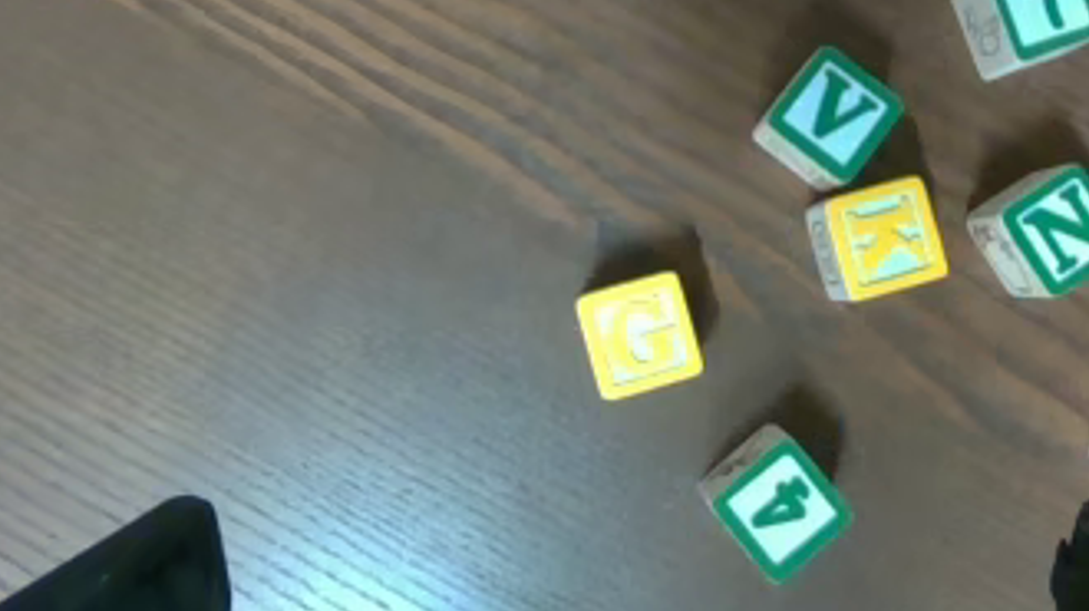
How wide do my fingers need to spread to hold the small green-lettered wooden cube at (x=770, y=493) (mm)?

~30 mm

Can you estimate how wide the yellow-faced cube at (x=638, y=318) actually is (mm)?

~31 mm

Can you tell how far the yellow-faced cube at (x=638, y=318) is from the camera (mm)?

~304 mm

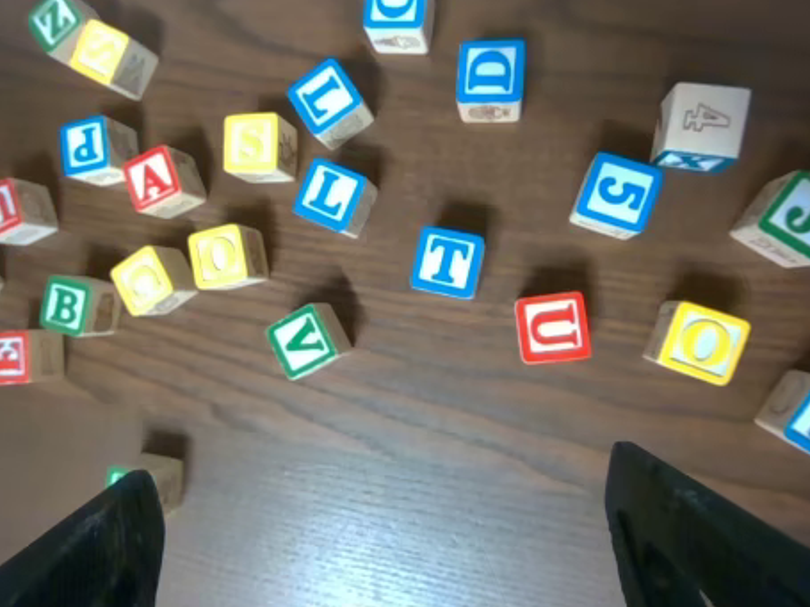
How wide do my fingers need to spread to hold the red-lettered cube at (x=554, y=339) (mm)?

~31 mm

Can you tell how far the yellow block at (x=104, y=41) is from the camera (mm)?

~323 mm

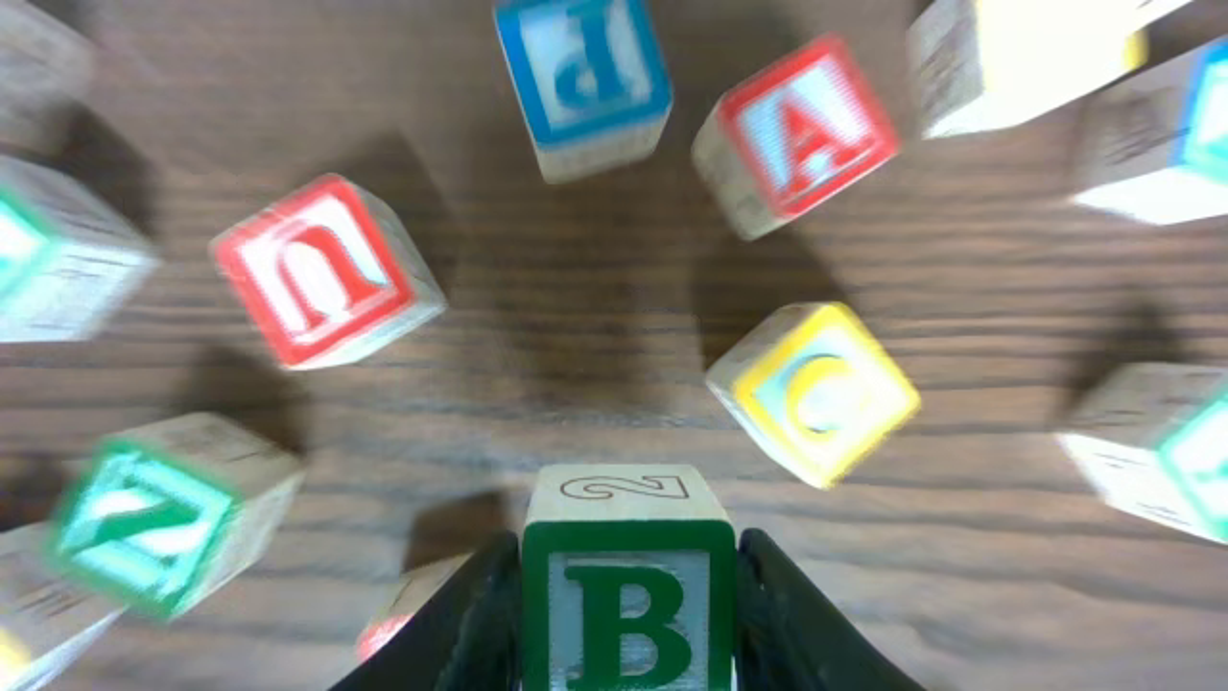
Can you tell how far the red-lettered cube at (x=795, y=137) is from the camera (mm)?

~131 mm

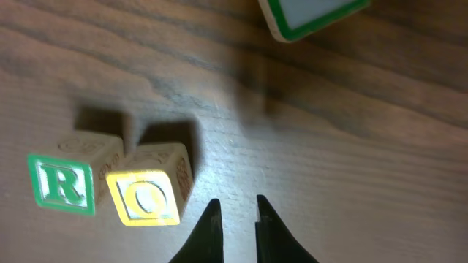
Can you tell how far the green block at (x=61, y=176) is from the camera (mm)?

~109 mm

